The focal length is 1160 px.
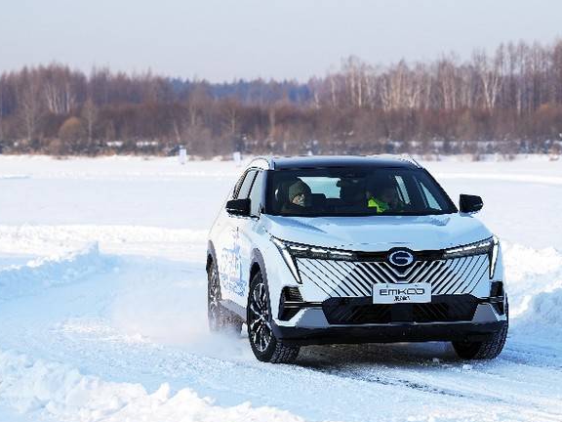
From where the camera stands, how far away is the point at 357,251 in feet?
29.8

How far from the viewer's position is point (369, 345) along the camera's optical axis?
35.8ft

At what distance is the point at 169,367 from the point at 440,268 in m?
2.39

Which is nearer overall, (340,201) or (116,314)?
(340,201)

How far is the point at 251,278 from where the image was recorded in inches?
397

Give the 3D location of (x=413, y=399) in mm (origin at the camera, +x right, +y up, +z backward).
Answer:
(921, -1312, -8050)

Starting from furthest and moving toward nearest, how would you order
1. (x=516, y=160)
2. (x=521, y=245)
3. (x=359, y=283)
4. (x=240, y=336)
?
(x=516, y=160) > (x=521, y=245) > (x=240, y=336) > (x=359, y=283)

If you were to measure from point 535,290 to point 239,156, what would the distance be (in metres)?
60.8

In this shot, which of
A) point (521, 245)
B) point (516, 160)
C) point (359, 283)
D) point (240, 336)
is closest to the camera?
point (359, 283)

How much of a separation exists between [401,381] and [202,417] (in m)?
2.02

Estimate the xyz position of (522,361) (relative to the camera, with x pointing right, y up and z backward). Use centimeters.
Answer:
(203, -127, -964)

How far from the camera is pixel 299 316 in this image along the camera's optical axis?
9159 mm

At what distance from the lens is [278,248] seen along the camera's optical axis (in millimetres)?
9446

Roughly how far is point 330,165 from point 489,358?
2375mm

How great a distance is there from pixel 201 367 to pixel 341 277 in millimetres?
1486

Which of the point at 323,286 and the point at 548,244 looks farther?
the point at 548,244

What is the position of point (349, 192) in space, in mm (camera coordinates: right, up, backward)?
(623, 164, -10556)

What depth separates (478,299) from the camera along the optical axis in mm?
9228

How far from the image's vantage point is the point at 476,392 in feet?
27.1

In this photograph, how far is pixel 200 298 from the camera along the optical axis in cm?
1486

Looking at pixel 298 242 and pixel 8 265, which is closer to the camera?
pixel 298 242

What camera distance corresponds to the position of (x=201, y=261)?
19.9 meters

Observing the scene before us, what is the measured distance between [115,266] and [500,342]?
10.8 metres
